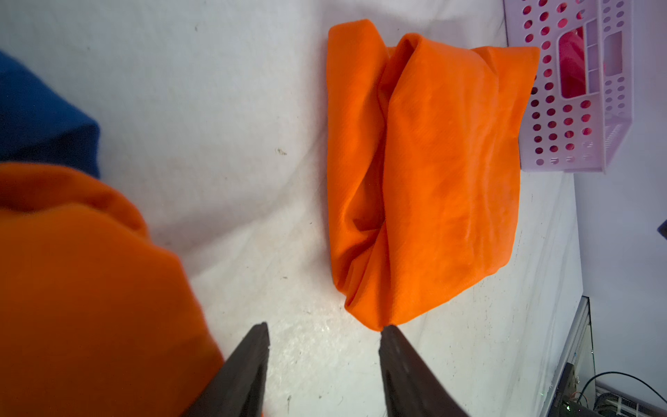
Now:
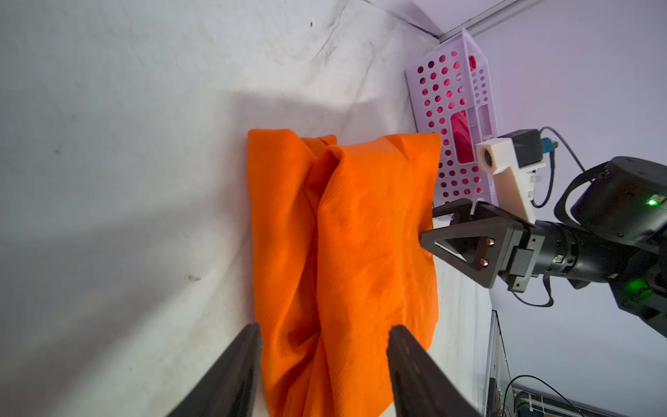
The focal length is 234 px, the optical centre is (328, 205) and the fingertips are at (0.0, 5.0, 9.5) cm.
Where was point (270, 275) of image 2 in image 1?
[342, 156]
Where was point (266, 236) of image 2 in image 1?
[340, 121]
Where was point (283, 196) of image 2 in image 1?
[358, 85]
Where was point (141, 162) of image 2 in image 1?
[247, 47]
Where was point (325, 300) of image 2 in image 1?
[389, 187]
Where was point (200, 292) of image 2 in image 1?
[286, 165]
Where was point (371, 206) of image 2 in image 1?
[444, 102]
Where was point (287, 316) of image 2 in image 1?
[354, 197]
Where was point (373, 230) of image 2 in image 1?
[444, 128]
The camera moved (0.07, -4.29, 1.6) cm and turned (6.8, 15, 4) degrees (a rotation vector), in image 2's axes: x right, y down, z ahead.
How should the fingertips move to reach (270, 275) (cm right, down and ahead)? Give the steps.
Same point in image 1: (342, 156)
Lens distortion: small, but non-square pixels can throw off triangulation
Estimated depth ≈ 12.3 cm
Right of the camera ≈ -3.1 cm
Down from the camera ≈ 3.4 cm
Offset = (right, down, depth) − fingertips = (-3.1, 3.4, 12.3) − (0.0, 5.0, 9.5) = (-3.1, -1.6, 2.8) cm
Would closing now pinch that exact spot? no
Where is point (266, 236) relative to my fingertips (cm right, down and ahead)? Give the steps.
Same point in image 1: (340, 121)
Lens distortion: small, but non-square pixels can throw off triangulation
Estimated depth ≈ 12.5 cm
Right of the camera = (x − centre x) × depth / focal length = (266 − 328) × 12.5 / 234 = -3.3 cm
Down from the camera = (y − centre y) × depth / focal length = (236 − 205) × 12.5 / 234 = 1.7 cm
Offset = (right, down, depth) − fingertips = (-3.3, 1.7, 12.5) − (0.0, 5.0, 9.5) = (-3.3, -3.3, 3.0) cm
Would closing now pinch that exact spot? no
